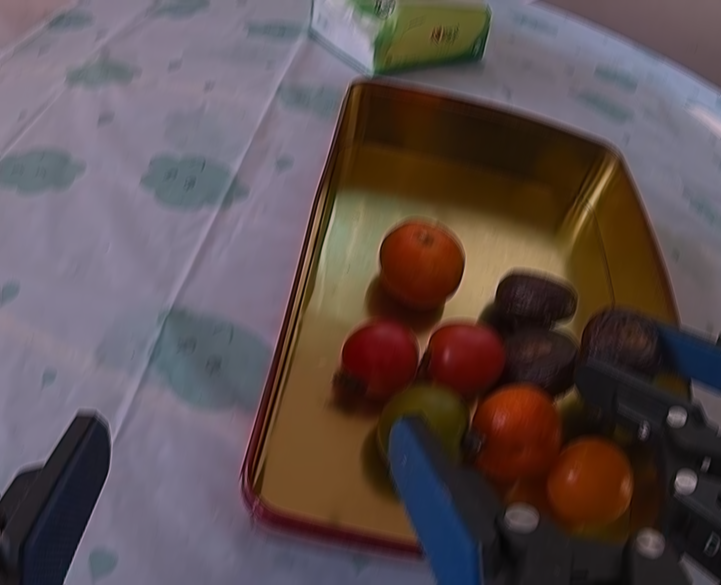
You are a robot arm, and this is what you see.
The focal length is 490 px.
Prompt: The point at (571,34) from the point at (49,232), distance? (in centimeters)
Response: 60.5

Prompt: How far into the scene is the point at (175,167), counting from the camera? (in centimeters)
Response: 26.9

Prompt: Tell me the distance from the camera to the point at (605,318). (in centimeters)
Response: 17.7

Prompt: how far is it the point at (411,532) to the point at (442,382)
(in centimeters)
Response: 6.1

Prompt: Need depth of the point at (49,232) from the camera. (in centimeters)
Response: 22.7

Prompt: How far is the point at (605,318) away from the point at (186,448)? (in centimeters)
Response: 17.4

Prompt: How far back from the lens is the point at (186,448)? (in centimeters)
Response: 17.8

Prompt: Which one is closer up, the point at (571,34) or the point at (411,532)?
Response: point at (411,532)

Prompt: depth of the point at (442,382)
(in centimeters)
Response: 19.5

